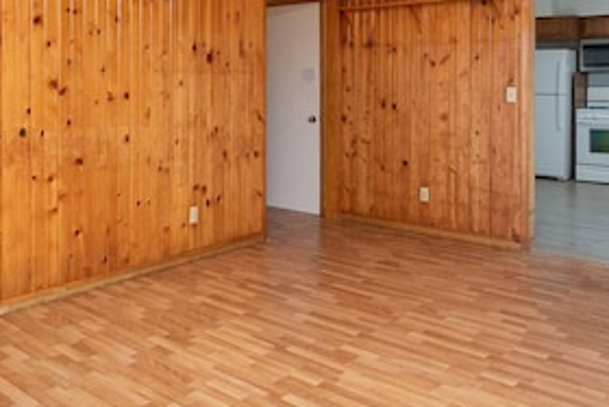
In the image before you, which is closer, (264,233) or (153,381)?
(153,381)

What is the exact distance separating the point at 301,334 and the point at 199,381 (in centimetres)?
74

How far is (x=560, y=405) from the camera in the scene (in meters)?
2.86

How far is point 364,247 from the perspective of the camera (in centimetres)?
524

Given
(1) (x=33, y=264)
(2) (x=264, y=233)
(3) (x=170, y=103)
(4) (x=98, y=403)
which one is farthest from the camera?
(2) (x=264, y=233)

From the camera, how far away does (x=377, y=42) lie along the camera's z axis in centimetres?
576

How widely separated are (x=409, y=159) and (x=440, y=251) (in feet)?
3.09

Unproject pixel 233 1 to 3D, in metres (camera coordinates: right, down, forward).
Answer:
(-0.56, -1.61, 4.74)

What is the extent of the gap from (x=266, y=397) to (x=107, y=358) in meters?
0.83

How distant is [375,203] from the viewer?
602 cm

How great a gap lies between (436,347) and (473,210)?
2351 millimetres

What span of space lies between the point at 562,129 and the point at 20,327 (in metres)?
7.29

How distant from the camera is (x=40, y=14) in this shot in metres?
3.44

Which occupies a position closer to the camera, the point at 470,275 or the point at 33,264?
the point at 33,264

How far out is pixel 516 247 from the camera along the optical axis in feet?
17.5

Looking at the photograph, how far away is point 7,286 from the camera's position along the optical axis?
3.54 m

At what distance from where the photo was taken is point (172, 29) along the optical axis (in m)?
4.29

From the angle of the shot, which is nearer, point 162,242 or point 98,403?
point 98,403

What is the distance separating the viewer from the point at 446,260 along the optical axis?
16.3 feet

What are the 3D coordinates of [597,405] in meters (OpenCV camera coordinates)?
(1.15, 0.78, 2.88)

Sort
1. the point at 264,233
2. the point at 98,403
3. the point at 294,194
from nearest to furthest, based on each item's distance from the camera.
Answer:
the point at 98,403
the point at 264,233
the point at 294,194

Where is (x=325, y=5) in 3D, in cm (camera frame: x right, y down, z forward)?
(19, -193, 593)

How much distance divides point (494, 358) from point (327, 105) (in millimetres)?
3369
